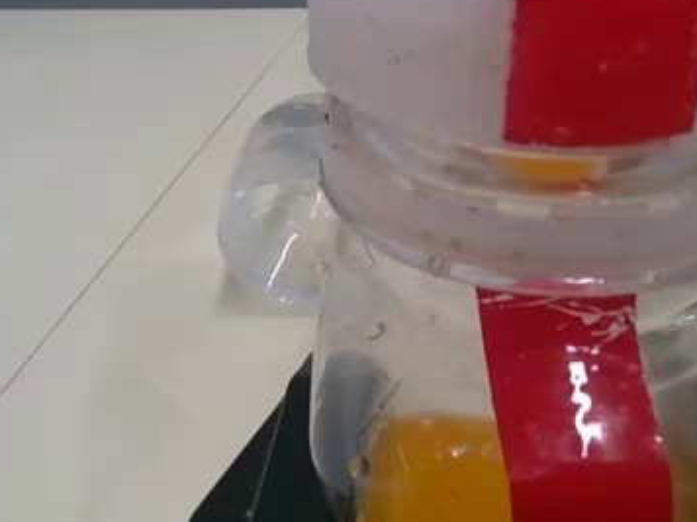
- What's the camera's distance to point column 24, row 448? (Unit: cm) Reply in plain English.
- Estimated at 26.5 centimetres.
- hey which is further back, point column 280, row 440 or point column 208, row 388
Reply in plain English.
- Probably point column 208, row 388.
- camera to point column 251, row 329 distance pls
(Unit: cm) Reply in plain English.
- About 30.4 centimetres.
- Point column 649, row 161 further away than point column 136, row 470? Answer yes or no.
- No.
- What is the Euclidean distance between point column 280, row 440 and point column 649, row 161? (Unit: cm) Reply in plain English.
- Just about 4.0 centimetres.
